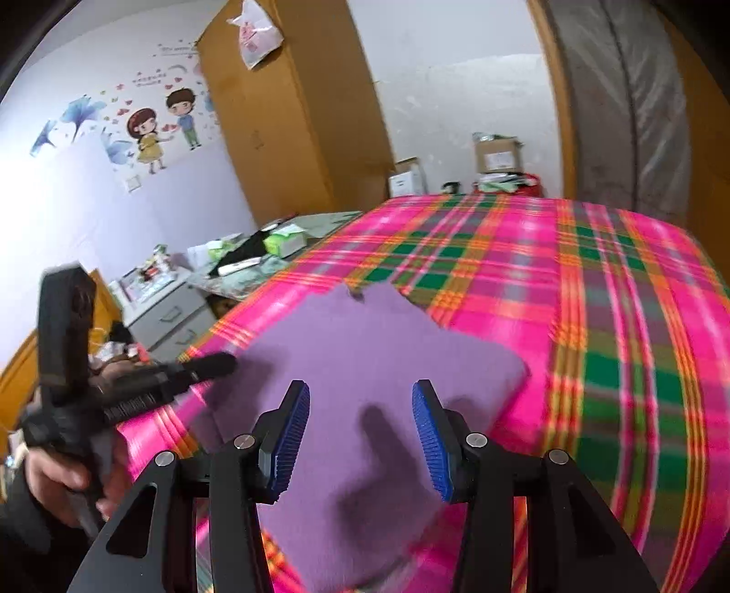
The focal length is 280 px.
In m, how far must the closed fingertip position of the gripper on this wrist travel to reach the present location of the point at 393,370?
0.066

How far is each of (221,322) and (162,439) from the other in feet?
0.680

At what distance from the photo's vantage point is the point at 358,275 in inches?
15.20

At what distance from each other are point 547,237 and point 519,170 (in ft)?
3.289

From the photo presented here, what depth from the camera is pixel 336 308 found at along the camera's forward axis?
269 mm

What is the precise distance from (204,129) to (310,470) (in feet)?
6.498

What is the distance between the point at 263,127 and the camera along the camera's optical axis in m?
1.156

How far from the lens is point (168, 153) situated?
46.65 inches

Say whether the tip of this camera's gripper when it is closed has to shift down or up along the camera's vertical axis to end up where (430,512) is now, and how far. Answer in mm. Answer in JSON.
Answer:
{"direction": "down", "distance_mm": 64}

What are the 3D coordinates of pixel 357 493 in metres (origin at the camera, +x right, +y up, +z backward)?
(-0.003, -0.096, -0.129)

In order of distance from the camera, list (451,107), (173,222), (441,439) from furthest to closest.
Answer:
(173,222) → (451,107) → (441,439)

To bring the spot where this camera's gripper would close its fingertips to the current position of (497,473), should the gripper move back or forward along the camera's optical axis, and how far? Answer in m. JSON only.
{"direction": "back", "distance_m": 0.071}

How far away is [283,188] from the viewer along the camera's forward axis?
1383 millimetres

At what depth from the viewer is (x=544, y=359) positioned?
0.195m

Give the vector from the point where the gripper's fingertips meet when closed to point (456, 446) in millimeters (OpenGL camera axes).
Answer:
(26, -2, 57)

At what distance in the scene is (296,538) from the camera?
0.365ft

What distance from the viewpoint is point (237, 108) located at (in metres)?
1.162

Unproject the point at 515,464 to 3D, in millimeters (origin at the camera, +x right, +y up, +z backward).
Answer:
(45, -44, -66)

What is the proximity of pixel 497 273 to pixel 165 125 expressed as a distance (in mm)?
1925

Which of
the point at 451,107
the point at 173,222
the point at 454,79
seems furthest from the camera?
the point at 173,222

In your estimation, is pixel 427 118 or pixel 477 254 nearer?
pixel 477 254

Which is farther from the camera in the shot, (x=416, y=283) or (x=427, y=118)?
(x=427, y=118)

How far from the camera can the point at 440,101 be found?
1092 millimetres

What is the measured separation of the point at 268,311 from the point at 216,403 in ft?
0.586

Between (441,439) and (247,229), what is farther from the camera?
(247,229)

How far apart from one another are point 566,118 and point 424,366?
53.18 inches

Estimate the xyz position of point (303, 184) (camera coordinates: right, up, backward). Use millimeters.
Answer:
(-297, 642, -1268)
